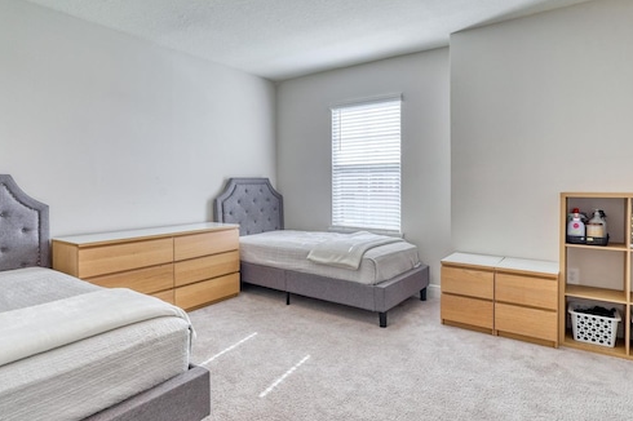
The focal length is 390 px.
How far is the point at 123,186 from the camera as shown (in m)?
3.53

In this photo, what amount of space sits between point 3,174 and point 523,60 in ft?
13.6

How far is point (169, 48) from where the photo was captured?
151 inches

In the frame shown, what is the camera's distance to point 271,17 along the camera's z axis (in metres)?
3.14

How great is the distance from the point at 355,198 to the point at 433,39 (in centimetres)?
188

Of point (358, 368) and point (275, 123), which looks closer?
point (358, 368)

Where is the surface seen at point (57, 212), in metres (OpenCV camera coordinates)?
(-2.10, 0.01, 3.07)

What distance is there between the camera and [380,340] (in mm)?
2983

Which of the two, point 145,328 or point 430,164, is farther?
point 430,164

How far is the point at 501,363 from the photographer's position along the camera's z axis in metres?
2.65

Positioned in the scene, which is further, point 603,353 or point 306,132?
point 306,132

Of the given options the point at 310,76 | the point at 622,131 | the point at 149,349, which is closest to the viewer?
the point at 149,349

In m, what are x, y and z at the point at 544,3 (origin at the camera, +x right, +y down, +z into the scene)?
(1.72, -1.57, 2.98)

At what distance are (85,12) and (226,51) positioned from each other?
134 centimetres

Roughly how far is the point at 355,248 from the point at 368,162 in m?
1.47

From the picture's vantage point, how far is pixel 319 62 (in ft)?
14.5

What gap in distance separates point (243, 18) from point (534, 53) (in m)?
2.39

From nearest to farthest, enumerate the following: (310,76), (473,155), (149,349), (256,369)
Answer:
(149,349)
(256,369)
(473,155)
(310,76)

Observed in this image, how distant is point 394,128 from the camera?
14.2 feet

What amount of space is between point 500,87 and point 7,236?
13.3 ft

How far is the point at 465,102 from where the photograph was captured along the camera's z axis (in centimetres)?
355

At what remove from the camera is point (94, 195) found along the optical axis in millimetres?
3319

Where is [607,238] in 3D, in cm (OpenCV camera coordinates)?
(210, 19, 297)
